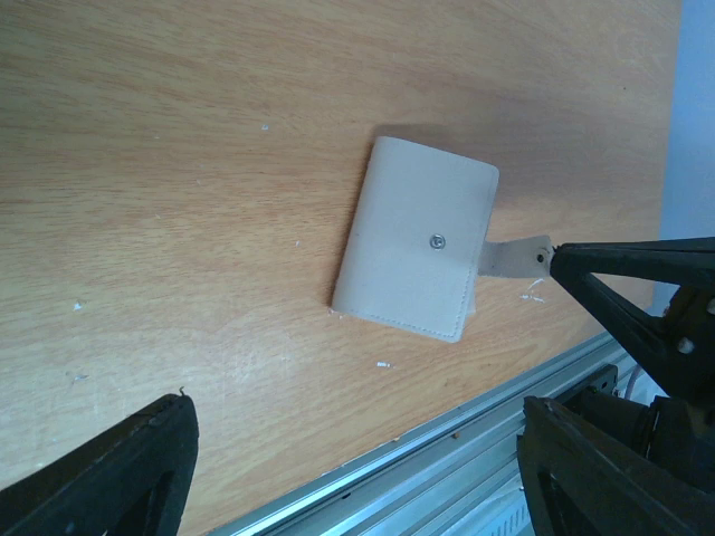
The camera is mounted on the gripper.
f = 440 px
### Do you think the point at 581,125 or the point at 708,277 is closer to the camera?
point at 708,277

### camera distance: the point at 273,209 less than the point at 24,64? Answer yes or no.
no

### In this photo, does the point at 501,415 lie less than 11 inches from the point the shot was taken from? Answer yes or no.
no

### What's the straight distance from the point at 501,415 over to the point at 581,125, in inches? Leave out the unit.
11.6

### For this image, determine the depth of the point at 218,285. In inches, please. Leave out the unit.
8.2

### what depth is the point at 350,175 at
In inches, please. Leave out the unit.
9.9

